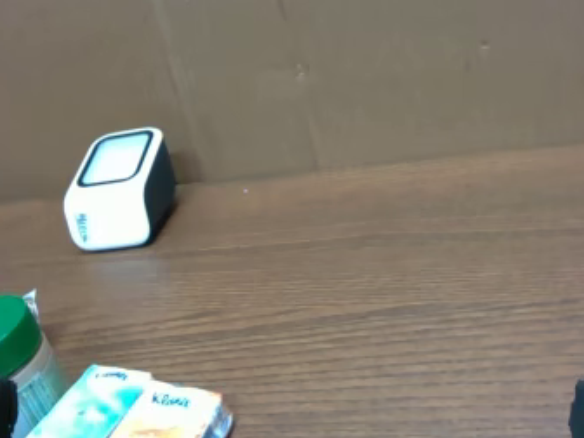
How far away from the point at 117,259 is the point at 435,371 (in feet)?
1.139

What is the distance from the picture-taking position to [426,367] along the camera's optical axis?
1.146ft

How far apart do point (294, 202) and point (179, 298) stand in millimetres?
171

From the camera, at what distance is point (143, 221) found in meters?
0.565

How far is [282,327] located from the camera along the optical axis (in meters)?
0.415

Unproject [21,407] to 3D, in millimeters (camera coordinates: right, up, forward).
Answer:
(-159, -111, 338)

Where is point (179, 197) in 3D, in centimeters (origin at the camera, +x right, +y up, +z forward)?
(-13.3, 2.7, 67.6)

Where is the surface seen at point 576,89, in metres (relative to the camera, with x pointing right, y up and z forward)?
(0.283, 0.129, 0.546)

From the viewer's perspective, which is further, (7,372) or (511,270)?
(511,270)

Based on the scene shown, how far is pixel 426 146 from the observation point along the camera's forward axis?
0.615 metres

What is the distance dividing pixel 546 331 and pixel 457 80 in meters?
0.305

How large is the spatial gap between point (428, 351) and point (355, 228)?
17.9 centimetres

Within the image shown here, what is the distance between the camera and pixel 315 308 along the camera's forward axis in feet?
1.402

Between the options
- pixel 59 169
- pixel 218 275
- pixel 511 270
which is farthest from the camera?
pixel 59 169

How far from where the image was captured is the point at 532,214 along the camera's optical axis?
0.473m

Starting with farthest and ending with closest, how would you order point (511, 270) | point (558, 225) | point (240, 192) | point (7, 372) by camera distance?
point (240, 192)
point (558, 225)
point (511, 270)
point (7, 372)

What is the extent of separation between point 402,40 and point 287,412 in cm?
38.8

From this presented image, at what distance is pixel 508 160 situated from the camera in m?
0.571

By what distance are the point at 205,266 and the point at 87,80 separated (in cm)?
31.4

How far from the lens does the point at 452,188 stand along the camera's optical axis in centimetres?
54.5

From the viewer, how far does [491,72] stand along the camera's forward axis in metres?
0.559

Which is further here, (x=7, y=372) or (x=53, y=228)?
(x=53, y=228)

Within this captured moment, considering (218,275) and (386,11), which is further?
(386,11)
